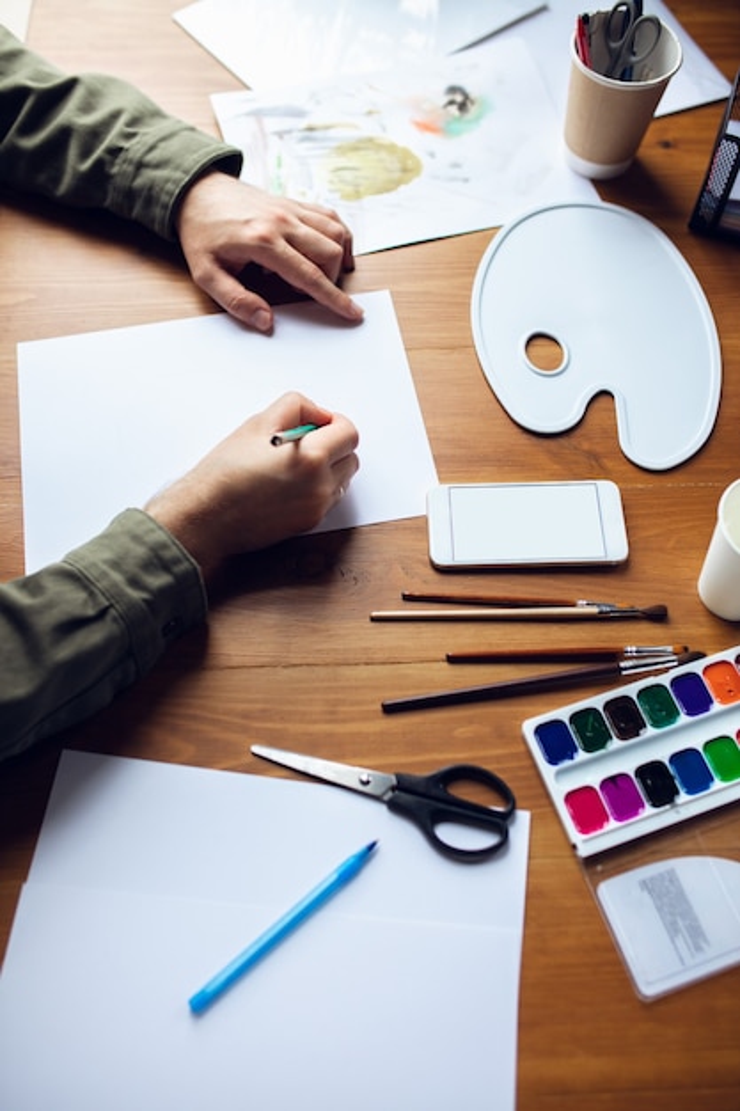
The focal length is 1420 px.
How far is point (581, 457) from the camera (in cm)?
101.5
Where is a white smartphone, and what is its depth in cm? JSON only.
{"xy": [526, 524], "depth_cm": 98.3}
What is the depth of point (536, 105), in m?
1.17
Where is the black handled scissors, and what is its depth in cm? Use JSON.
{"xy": [421, 797], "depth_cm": 90.1}
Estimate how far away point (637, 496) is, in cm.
100.3
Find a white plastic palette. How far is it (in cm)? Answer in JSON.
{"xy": [600, 330], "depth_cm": 106.0}
